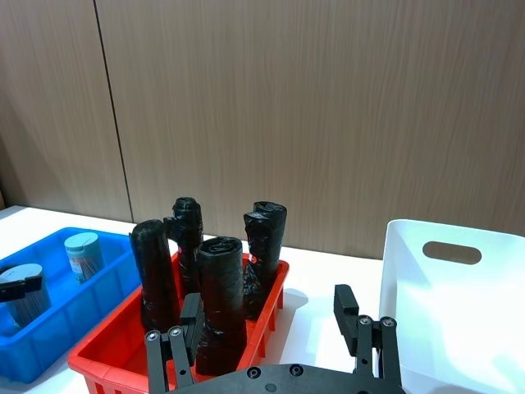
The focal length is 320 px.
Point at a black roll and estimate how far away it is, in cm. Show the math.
Pixel: (159, 308)
Edge pixels: (141, 278), (173, 273)
Apparent span = sqrt((173 - 141)^2 + (278 - 273)^2) = 32 px
True span ≈ 3.7 cm
Depth = focal length * true span / apparent span = 320 * 3.7 / 32 = 37.0 cm
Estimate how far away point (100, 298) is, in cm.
45.2
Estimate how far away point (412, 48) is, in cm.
47.5
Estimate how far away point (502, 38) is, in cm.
43.9
